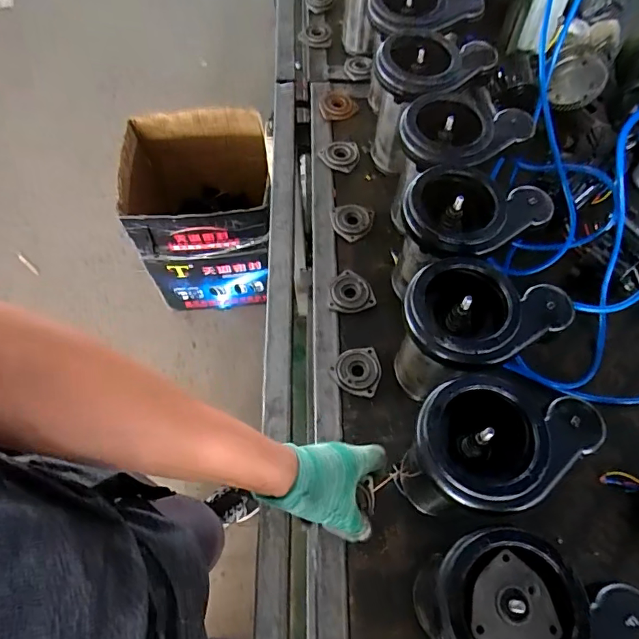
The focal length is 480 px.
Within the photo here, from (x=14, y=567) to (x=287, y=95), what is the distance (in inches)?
33.89

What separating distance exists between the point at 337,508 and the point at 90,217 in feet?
5.49

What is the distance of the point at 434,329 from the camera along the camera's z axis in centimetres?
47.5

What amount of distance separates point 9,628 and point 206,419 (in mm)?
194

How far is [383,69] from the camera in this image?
668 millimetres

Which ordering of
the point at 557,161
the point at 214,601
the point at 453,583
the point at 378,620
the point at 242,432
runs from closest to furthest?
the point at 453,583, the point at 242,432, the point at 378,620, the point at 557,161, the point at 214,601

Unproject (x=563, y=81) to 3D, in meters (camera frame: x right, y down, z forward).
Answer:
(0.435, -0.423, 0.854)

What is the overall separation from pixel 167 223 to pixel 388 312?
2.401 feet

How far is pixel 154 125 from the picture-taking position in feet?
4.47

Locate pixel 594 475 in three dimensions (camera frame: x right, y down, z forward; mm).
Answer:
(337, 191, 571)

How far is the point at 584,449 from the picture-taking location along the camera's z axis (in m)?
0.41

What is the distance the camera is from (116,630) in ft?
0.99

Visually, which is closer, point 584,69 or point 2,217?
point 584,69

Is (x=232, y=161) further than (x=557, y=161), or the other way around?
(x=232, y=161)

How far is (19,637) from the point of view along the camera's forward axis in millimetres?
240

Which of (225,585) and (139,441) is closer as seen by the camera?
(139,441)

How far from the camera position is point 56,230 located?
75.56 inches

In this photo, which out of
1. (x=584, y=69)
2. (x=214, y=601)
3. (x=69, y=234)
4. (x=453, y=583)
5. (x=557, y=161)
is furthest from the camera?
(x=69, y=234)

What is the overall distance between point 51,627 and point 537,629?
1.085ft

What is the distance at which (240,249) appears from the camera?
130.7cm

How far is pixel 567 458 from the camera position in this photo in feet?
1.34

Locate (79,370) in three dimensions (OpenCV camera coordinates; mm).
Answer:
(-170, 37, 348)

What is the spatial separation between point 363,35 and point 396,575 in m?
0.93
